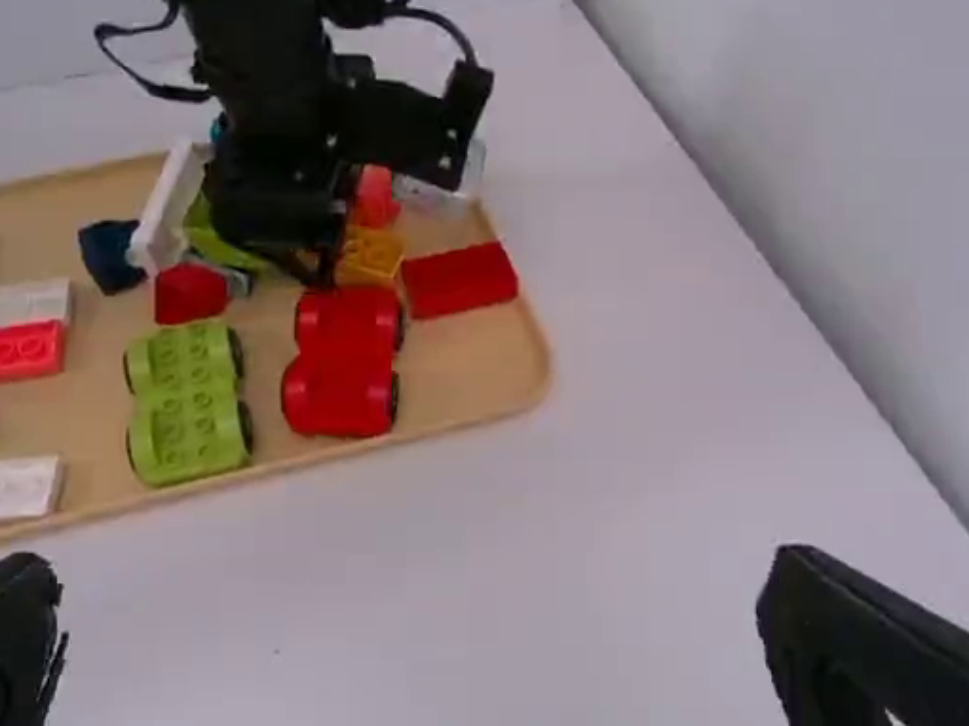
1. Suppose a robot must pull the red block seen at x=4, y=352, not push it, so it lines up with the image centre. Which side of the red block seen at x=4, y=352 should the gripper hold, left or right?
Right.
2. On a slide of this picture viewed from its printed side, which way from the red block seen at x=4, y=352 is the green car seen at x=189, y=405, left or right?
Right.
